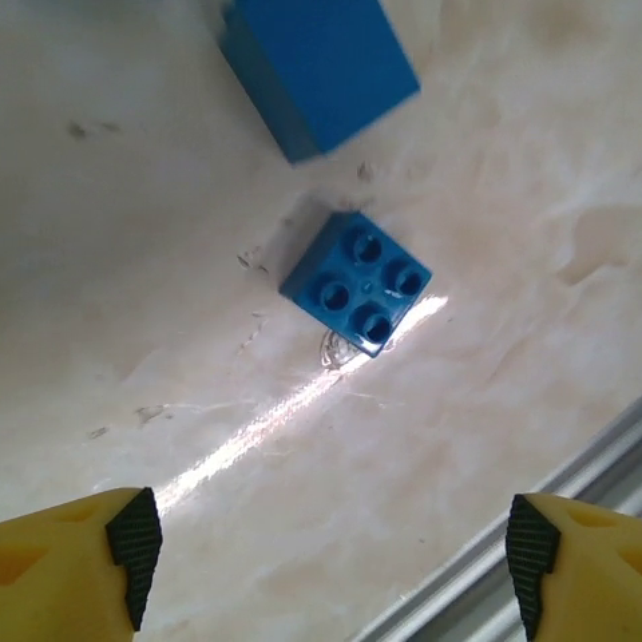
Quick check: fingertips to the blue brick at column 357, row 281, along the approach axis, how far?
I'd say 7.1 centimeters.
